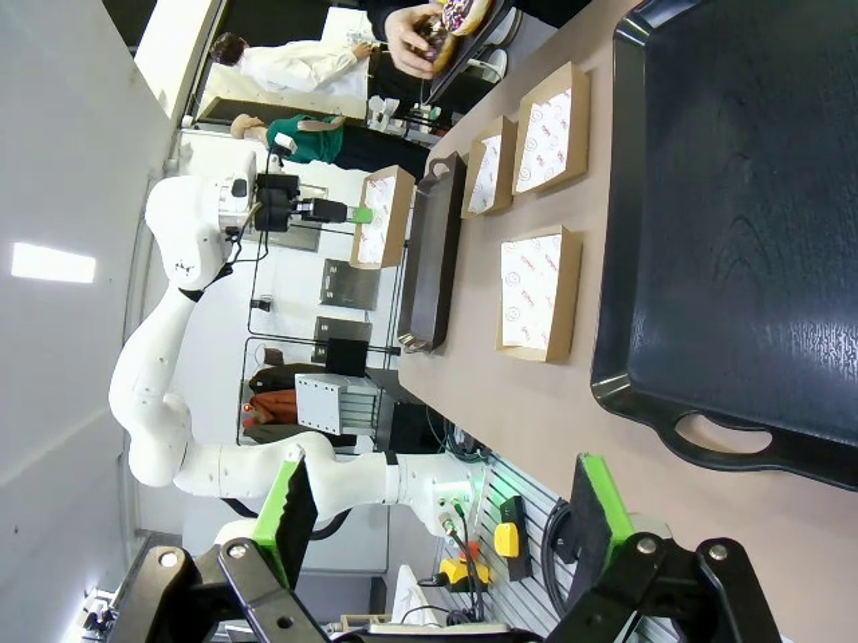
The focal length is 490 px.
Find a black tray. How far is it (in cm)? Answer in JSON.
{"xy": [433, 300], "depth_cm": 95.7}
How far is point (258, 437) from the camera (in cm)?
394.0
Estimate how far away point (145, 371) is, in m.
0.68
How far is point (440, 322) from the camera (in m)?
0.88
